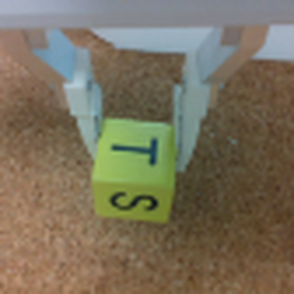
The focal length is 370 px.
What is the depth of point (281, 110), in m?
0.258
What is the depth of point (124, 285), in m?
0.190
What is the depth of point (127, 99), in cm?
27.0
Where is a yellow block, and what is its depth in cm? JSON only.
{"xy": [134, 173], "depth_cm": 16.8}
